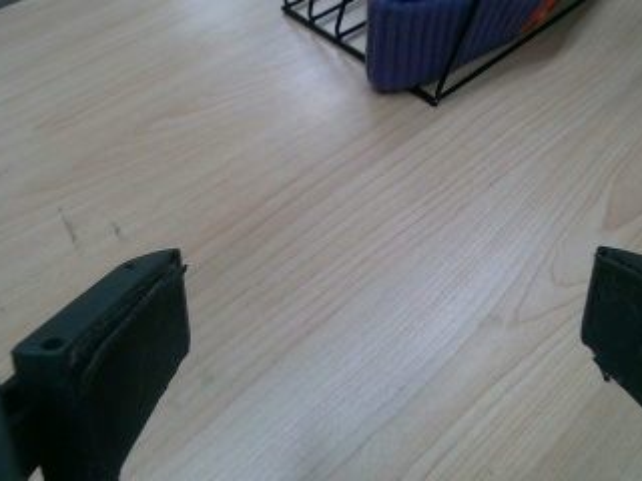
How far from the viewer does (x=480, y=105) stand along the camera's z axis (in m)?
0.259

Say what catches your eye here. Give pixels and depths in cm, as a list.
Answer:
- beanie (434,39): 24.1 cm

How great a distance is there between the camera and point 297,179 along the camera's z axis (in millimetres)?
241

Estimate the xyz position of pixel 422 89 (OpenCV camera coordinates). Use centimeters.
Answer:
(6.3, -9.4, 26.6)

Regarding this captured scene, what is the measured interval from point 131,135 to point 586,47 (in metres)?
0.301

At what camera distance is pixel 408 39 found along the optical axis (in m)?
0.238

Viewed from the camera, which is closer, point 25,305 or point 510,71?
point 25,305

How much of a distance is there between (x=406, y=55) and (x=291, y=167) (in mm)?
92

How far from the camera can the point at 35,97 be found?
1.006ft

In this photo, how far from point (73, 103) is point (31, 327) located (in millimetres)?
166

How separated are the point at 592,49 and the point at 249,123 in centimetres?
23.0

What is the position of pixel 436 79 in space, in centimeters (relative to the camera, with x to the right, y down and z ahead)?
(7.2, -10.1, 26.9)

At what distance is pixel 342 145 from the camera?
25.2 cm

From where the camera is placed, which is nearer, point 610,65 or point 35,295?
point 35,295

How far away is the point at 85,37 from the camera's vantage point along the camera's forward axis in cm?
34.5

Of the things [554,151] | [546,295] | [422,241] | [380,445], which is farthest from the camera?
[554,151]

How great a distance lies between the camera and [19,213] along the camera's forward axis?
24.8 centimetres

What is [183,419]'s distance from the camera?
0.177 m
